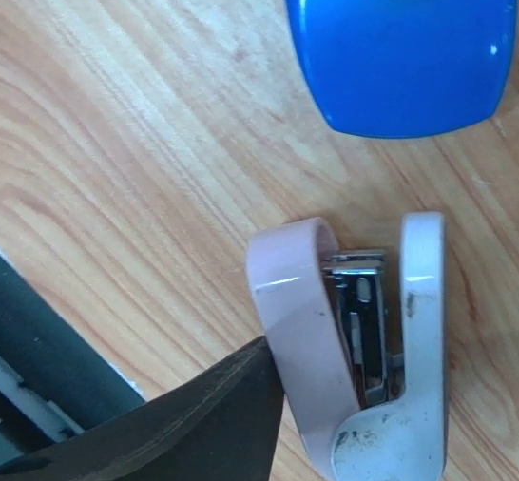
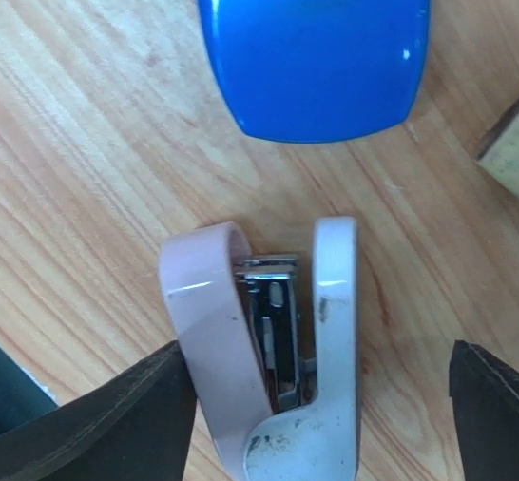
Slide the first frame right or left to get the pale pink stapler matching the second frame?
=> Left.
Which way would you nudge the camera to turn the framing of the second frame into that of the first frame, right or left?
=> Left.
